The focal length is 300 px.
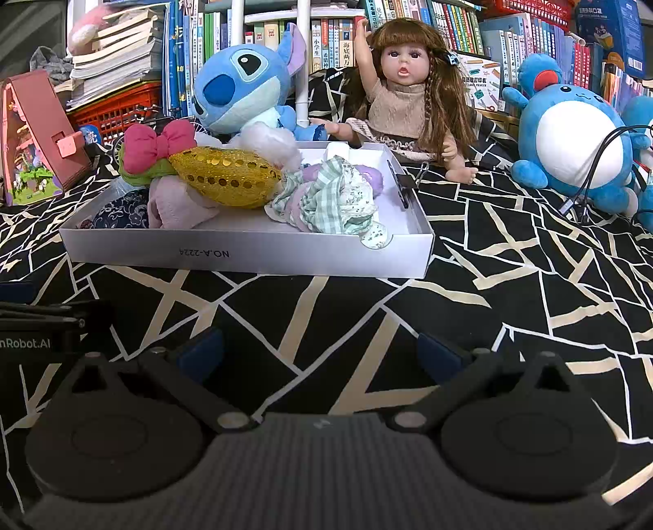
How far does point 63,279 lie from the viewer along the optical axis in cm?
18.7

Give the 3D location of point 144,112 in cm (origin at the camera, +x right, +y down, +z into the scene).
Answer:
(-29.3, -24.3, 39.6)

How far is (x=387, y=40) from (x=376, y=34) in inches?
1.07

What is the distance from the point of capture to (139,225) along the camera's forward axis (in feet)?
0.713

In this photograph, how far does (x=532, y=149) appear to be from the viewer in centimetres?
34.2

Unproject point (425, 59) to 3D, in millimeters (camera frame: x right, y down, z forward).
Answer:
(135, -262, 318)

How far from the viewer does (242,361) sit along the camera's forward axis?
0.142 meters

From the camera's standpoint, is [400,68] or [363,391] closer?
[363,391]

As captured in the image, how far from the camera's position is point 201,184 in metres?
0.198

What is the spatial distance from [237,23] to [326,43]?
15.3 centimetres

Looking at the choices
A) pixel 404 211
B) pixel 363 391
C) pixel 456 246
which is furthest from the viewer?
pixel 404 211

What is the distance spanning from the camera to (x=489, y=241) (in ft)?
0.768

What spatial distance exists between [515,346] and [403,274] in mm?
86

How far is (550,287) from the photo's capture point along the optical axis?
18.6cm

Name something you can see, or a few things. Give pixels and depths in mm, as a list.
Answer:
- green checked cloth [335, 200]: 177 mm

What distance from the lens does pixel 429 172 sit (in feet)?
1.225

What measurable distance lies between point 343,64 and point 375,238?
1.336ft

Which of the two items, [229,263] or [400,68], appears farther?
[400,68]
